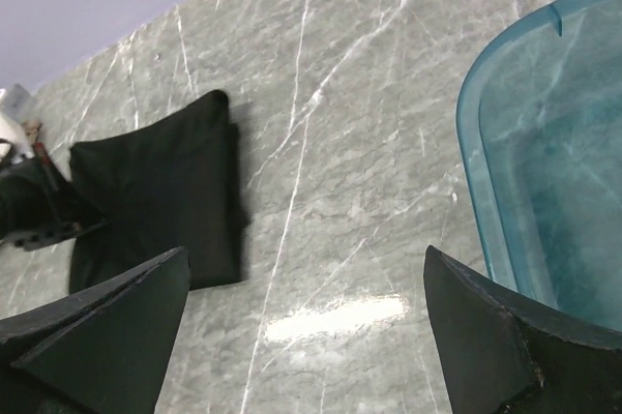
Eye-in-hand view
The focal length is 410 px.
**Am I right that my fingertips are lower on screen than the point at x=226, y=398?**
No.

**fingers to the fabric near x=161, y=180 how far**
38.3 centimeters.

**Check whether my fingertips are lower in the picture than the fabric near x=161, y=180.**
Yes.

